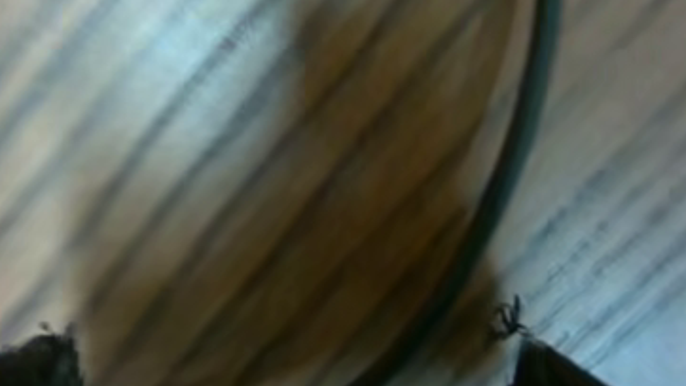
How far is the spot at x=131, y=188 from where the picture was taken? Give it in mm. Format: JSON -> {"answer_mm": 102}
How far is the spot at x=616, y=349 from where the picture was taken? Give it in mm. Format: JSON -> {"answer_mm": 107}
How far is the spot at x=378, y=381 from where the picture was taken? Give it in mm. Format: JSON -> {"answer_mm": 109}
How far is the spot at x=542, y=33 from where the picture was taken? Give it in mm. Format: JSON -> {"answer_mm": 93}
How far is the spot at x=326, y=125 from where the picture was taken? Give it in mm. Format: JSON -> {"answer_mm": 98}
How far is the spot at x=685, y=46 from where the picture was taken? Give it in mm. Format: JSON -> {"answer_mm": 93}
